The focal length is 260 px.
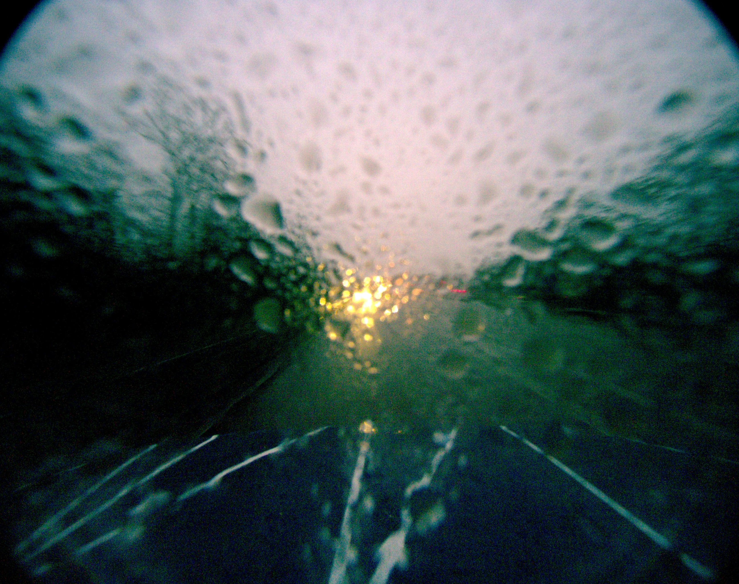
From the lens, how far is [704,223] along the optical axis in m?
26.3

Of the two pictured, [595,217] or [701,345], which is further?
[595,217]

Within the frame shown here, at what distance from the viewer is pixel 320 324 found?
13.7m

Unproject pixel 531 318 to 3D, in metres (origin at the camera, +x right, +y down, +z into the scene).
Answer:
(9.00, 1.34, 14.50)

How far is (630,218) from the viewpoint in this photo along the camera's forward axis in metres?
44.5

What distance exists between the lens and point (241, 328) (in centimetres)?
1336

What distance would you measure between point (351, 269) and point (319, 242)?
64.1m

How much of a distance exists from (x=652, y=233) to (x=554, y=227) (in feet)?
48.0

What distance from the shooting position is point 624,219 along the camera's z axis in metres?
45.1

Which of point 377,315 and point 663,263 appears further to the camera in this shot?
point 663,263

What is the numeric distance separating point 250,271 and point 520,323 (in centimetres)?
2154

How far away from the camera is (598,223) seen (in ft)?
144

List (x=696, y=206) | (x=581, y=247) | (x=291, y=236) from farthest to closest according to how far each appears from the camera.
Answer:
(x=291, y=236), (x=581, y=247), (x=696, y=206)

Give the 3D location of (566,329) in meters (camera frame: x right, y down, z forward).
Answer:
(7.92, 1.39, 10.51)

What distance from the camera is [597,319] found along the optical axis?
1362 centimetres

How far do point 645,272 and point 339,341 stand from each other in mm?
37971

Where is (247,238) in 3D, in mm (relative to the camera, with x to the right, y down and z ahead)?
(-12679, -5795, 26616)

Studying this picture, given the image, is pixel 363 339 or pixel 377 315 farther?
pixel 377 315

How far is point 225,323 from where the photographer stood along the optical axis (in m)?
13.3

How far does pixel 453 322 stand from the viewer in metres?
12.5

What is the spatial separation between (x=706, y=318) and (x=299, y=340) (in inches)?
364

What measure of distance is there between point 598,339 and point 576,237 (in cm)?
4658

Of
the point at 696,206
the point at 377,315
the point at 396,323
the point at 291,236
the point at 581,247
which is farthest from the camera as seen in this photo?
the point at 291,236
